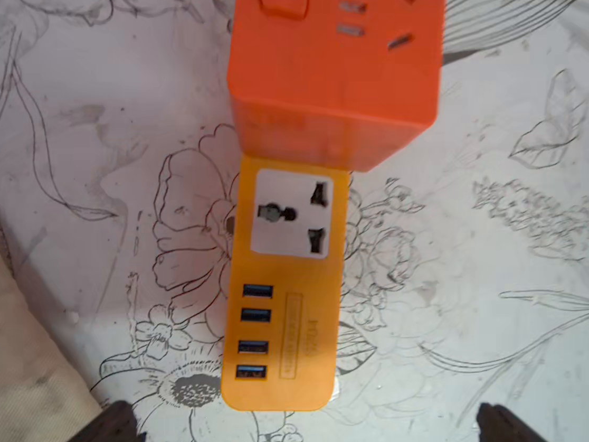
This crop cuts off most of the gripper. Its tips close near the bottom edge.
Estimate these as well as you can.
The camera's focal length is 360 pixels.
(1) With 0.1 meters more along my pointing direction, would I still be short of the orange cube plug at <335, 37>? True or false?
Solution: false
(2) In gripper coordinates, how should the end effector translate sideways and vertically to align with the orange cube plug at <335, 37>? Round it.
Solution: right: 1 centimeter, up: 9 centimeters
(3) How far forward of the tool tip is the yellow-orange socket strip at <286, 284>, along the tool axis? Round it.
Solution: around 5 centimeters
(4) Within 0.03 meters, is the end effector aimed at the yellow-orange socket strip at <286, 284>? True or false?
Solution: true
